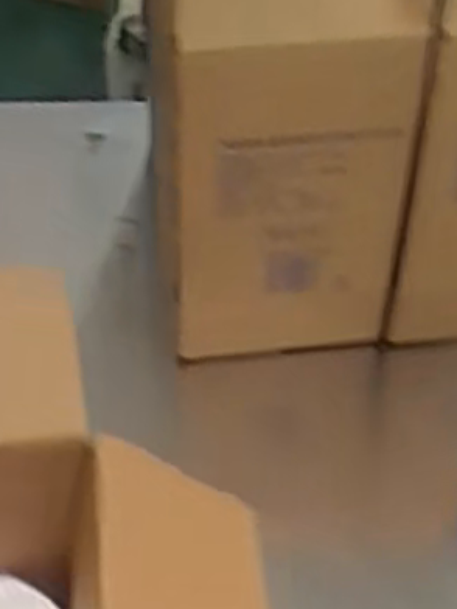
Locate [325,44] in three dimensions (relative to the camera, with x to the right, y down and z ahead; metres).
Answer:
(0.074, -0.197, 0.787)

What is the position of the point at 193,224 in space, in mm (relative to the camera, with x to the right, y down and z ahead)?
(-31, -70, 901)

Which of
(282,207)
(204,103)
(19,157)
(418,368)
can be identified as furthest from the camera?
(19,157)

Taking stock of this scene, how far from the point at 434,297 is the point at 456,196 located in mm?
116

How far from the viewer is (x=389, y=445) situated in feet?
3.47

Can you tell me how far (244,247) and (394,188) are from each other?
0.14 m

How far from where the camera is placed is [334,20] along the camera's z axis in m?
0.78

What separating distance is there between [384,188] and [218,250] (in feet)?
0.51

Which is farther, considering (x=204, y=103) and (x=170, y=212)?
(x=170, y=212)

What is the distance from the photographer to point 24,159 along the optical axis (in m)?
1.30

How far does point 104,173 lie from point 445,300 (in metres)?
0.50

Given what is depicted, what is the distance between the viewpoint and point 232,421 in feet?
3.38

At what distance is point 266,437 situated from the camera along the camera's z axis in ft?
3.43

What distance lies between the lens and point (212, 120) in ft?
2.62

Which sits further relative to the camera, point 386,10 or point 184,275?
point 184,275

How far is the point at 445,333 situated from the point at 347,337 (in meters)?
0.10

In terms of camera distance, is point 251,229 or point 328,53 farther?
point 251,229

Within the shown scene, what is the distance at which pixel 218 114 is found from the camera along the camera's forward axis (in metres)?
0.80

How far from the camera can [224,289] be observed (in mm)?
940

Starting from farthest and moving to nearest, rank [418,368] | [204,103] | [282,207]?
[418,368] → [282,207] → [204,103]

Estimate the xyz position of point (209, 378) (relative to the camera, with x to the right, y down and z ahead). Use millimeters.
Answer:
(-19, 74, 993)

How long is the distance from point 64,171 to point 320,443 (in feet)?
1.63

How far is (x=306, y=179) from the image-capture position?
2.815 ft
